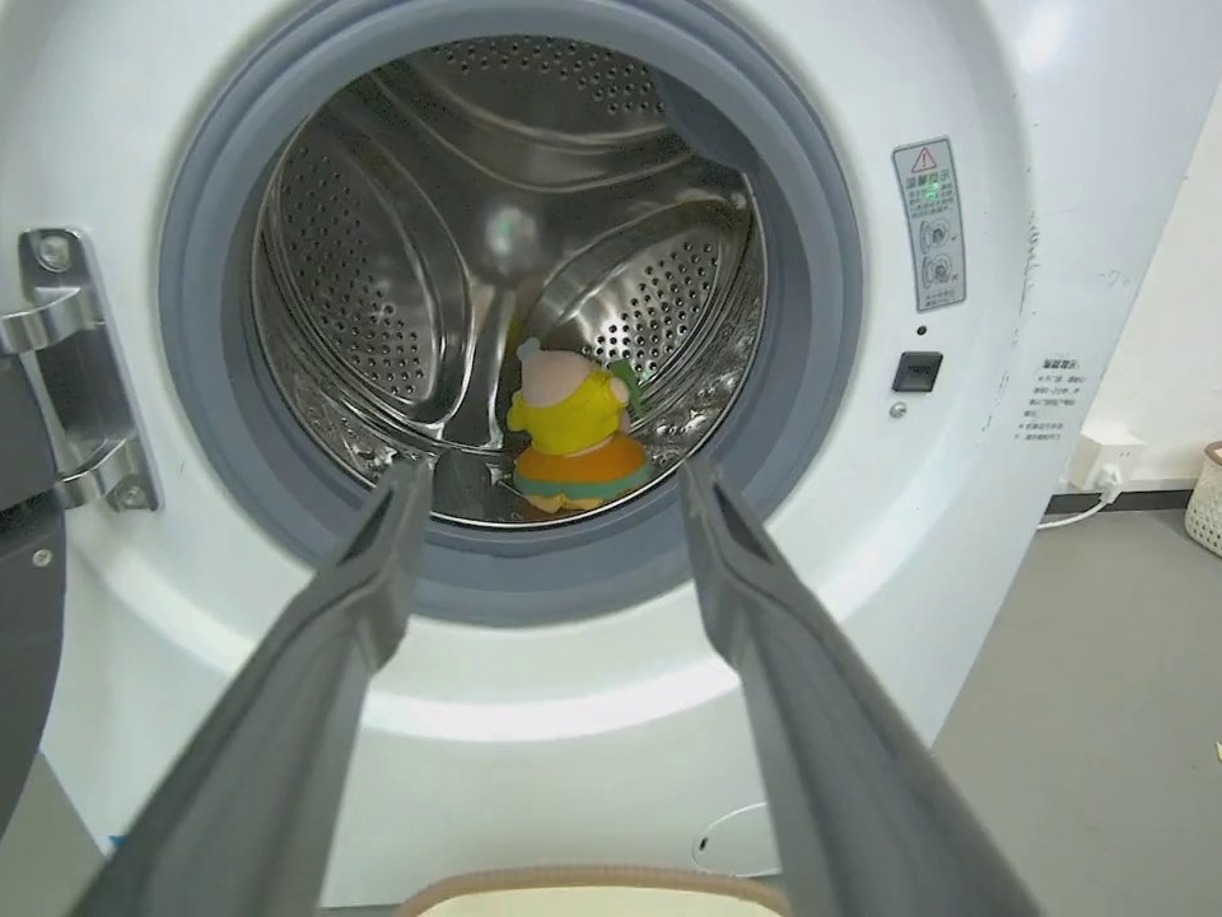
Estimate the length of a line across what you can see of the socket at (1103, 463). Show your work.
Actual size ≈ 11.3 cm
Edges: (1094, 489), (1117, 426)
Apparent size = √((1117 - 1094)² + (489 - 426)²) = 67 px
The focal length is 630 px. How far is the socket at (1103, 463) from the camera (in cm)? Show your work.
Distance = focal length × actual size / apparent size = 630 × 11.3 / 67 = 106.3 cm
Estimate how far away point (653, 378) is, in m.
0.677
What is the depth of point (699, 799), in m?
0.455
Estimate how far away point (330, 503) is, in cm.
37.1
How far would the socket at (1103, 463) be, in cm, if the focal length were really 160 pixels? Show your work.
Distance = focal length × actual size / apparent size = 160 × 11.3 / 67 = 27.0 cm
